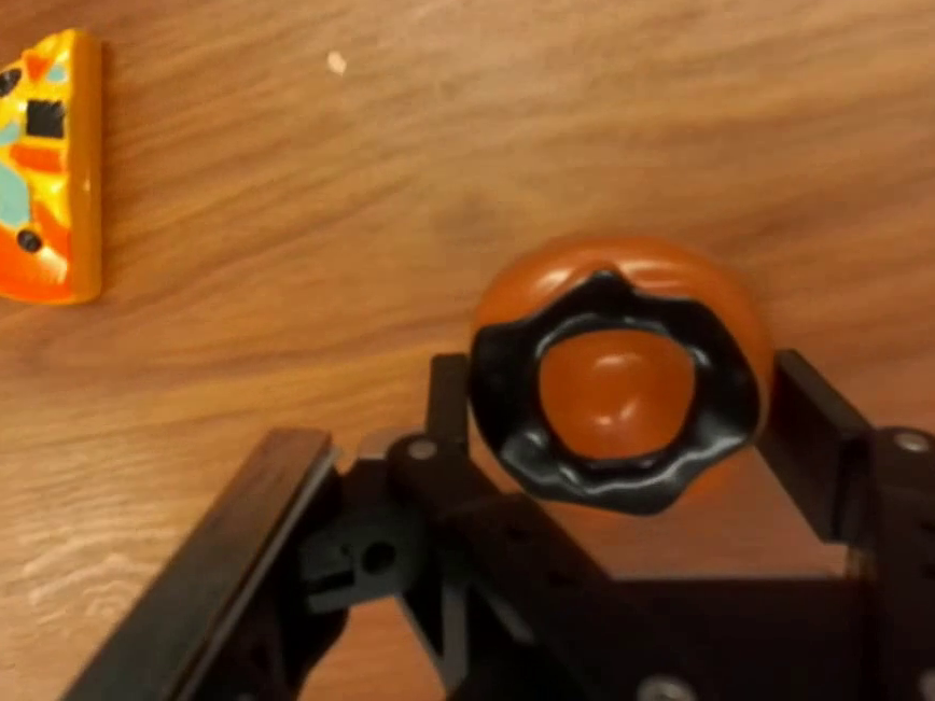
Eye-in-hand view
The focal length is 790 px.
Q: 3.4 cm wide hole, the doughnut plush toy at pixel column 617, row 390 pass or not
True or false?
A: false
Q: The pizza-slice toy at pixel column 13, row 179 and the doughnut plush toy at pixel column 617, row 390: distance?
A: 16.7 cm
